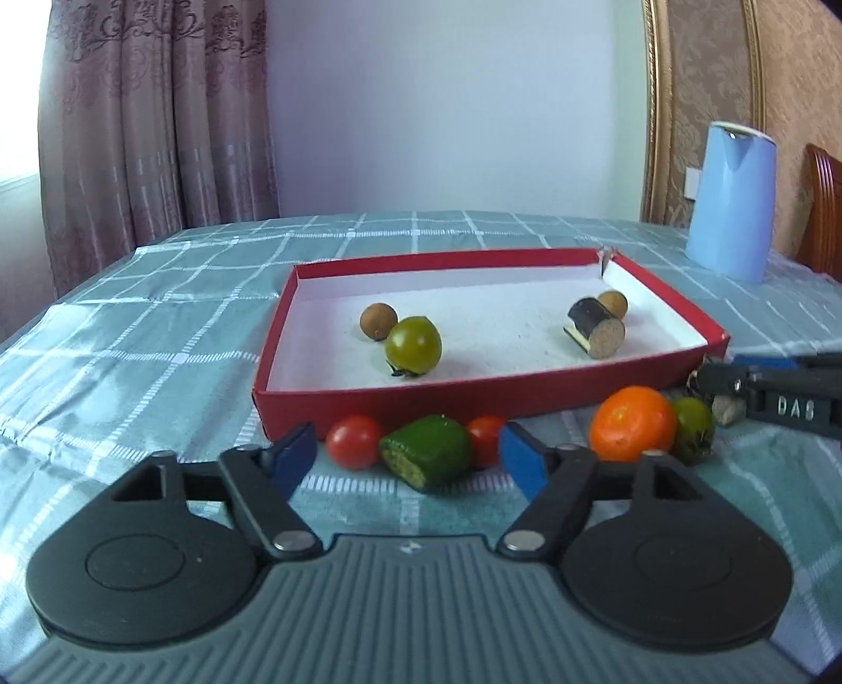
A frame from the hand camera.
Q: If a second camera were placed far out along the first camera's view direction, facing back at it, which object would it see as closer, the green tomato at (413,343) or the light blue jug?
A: the light blue jug
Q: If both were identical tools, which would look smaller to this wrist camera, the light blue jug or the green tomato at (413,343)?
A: the light blue jug
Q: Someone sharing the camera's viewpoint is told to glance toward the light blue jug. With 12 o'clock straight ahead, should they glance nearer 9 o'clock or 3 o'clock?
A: 3 o'clock
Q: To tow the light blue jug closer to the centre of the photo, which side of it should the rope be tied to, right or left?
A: left
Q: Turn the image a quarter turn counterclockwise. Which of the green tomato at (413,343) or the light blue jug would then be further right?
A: the green tomato
